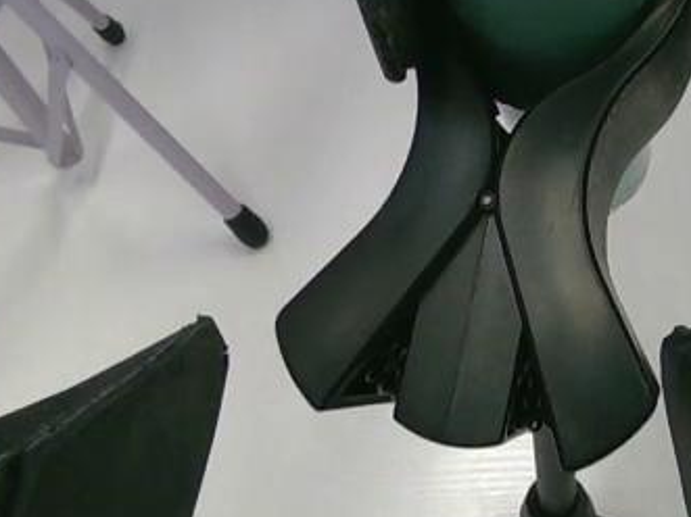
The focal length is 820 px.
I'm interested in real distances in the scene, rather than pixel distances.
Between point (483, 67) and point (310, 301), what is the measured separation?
0.04 m

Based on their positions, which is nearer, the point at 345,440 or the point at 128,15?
the point at 345,440

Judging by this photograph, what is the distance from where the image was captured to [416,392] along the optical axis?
4.67 inches

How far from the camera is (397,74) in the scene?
0.11 metres

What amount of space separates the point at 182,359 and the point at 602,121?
7.6 cm

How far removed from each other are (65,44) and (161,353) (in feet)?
1.25

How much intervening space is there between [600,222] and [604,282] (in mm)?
10

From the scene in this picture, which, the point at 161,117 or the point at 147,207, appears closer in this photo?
the point at 147,207

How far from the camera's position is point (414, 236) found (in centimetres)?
11.6

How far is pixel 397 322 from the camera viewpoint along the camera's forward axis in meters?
0.12

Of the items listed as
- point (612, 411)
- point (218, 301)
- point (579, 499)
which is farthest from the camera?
point (218, 301)

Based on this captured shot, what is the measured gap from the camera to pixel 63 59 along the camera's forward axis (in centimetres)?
47.5

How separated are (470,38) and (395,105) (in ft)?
1.58

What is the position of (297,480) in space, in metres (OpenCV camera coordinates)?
(-0.024, 0.117, 0.440)

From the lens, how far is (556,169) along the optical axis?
0.11 meters

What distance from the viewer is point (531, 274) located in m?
0.11

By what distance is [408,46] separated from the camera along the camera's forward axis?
0.11m

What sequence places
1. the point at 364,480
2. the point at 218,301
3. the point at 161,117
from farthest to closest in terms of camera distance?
the point at 161,117 → the point at 218,301 → the point at 364,480

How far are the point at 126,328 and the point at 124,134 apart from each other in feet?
0.59

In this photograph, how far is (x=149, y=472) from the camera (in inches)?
4.86

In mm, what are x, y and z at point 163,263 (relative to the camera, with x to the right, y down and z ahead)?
(-116, 3, 559)

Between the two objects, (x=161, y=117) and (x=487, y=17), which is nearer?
(x=487, y=17)

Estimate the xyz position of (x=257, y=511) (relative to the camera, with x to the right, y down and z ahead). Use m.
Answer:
(-0.044, 0.131, 0.437)
